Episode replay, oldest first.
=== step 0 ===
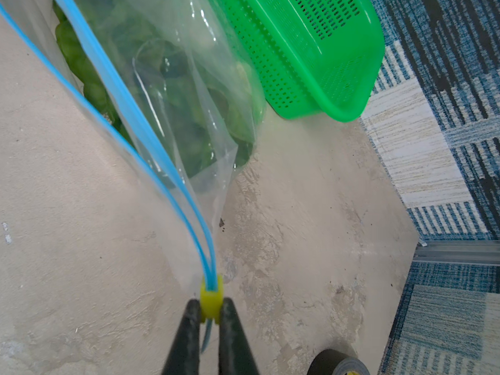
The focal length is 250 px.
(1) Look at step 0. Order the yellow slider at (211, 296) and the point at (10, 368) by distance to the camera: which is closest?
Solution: the yellow slider at (211, 296)
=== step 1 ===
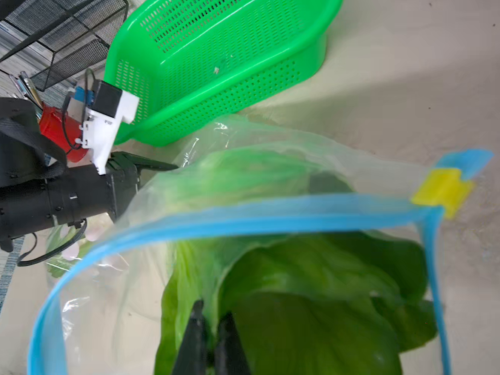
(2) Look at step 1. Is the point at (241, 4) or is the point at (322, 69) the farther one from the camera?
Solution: the point at (241, 4)
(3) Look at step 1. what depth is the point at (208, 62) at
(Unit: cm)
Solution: 44cm
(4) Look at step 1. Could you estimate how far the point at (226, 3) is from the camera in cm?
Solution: 43cm
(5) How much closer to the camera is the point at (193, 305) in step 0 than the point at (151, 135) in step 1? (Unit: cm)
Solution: 29cm
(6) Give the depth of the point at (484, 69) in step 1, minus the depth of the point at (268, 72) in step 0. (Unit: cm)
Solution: -7cm
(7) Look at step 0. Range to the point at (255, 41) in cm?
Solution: 32cm
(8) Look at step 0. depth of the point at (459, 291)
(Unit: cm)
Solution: 56cm
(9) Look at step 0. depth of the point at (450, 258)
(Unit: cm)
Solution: 61cm
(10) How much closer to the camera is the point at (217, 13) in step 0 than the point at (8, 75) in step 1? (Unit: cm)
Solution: 31cm
